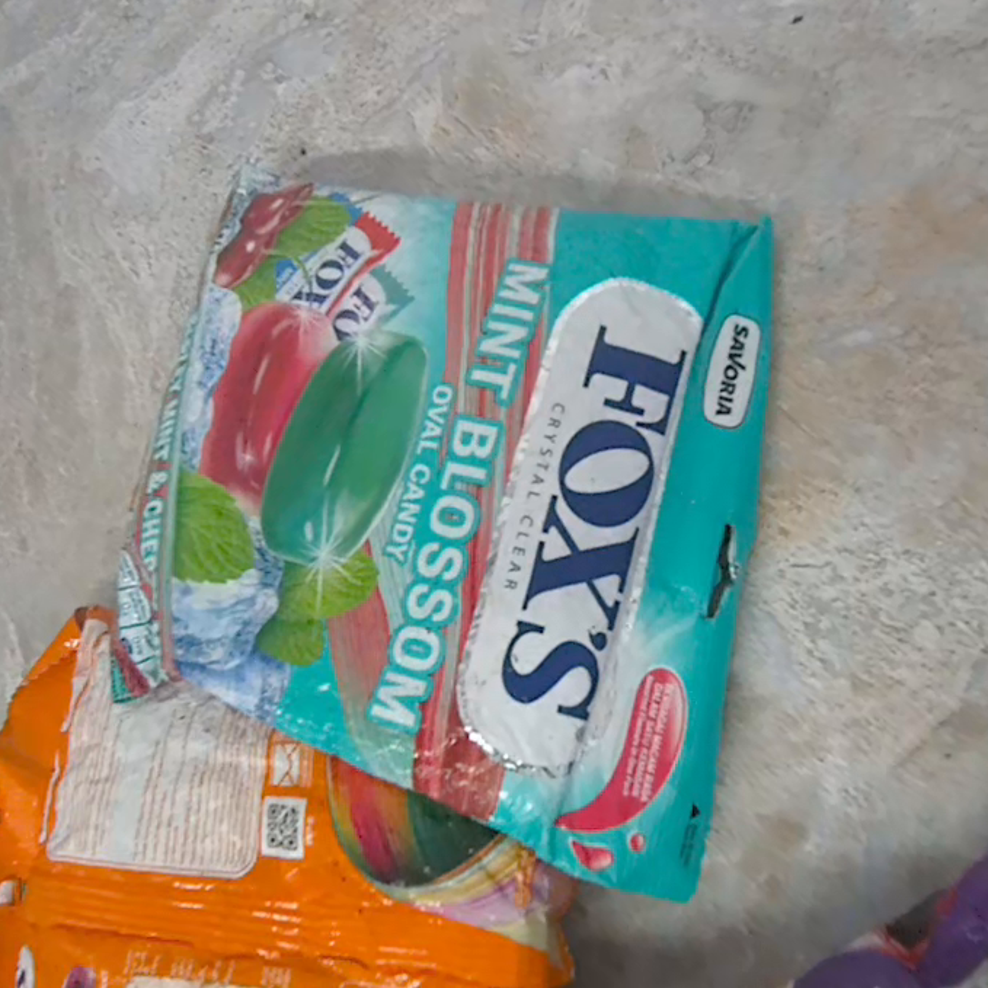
Scanning this photo from bottom to top, which of the orange packet seen at (309,937) or the teal packet seen at (434,562) do you reach last?
[a] the teal packet [b] the orange packet
Answer:
a
Reading the image from its top edge downward, does the orange packet seen at (309,937) come before the teal packet seen at (434,562)?
[a] yes [b] no
Answer:
b
